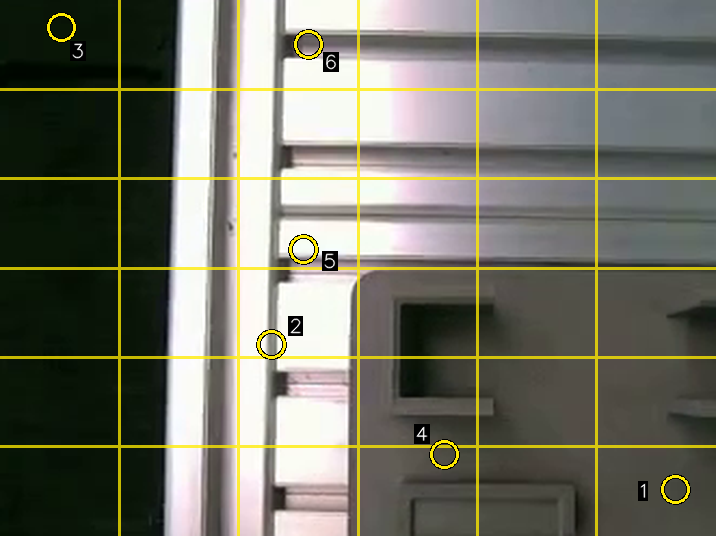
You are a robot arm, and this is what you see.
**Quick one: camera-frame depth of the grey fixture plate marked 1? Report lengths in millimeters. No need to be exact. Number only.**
275

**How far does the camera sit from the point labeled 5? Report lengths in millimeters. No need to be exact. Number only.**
307

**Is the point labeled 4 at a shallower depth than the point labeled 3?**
yes

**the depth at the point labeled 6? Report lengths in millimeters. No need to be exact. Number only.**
318

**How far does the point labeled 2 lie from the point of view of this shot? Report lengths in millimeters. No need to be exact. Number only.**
305

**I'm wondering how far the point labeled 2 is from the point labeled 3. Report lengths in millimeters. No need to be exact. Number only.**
1060

